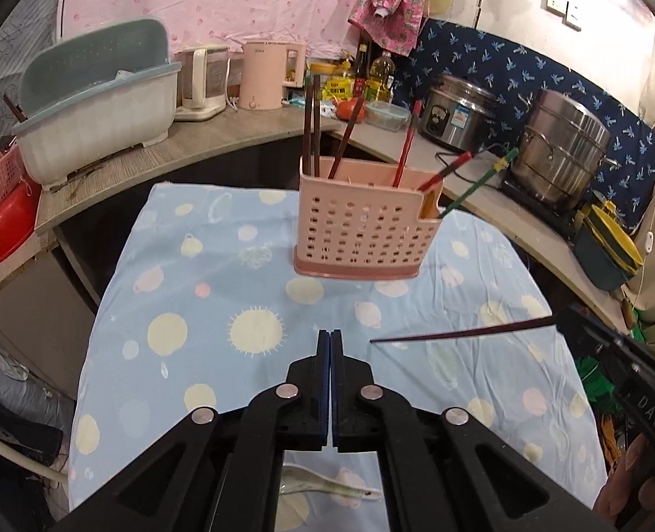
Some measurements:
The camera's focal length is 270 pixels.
1. How much distance separates the camera from the pink kettle seen at x=267, y=76 (millimeters)?
About 656mm
2. How much distance separates the camera from the pink perforated utensil holder seen at x=365, y=231 (millimeters)?
About 322mm
3. How much distance separates the camera from the white ceramic spoon seen at x=330, y=488 (millimeters)?
About 190mm
4. How much distance separates the camera from the surface at x=411, y=78 (millimeters)?
About 1023mm
